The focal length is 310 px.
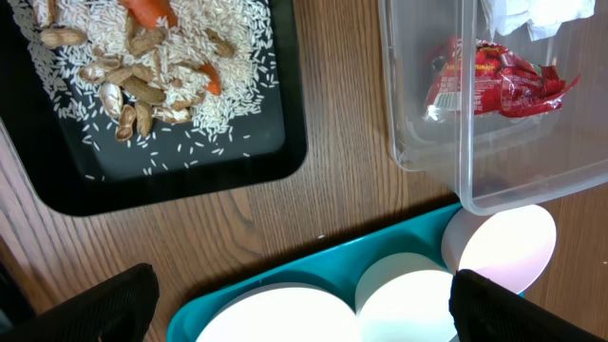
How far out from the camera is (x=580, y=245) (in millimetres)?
427

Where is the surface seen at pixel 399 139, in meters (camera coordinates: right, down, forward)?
(0.090, -0.031, 0.295)

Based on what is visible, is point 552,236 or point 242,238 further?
point 552,236

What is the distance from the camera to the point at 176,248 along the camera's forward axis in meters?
0.281

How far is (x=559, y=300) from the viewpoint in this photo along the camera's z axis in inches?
18.00

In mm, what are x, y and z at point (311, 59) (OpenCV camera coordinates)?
(5, -93, 255)

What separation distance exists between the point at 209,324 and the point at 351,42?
0.285 m

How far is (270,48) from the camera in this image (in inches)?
9.47

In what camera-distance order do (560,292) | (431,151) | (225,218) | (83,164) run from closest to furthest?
(83,164) < (225,218) < (431,151) < (560,292)

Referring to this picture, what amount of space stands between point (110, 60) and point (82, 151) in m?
0.075

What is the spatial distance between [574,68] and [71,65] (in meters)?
0.462

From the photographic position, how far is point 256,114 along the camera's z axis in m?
0.255

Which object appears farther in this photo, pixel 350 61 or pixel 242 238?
pixel 242 238

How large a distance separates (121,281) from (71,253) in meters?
0.241

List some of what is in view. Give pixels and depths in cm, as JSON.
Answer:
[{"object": "tub wall", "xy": [428, 162], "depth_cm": 31.4}]

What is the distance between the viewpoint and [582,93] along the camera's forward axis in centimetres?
33.5

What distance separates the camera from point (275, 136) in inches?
10.47

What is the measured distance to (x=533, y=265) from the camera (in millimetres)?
342
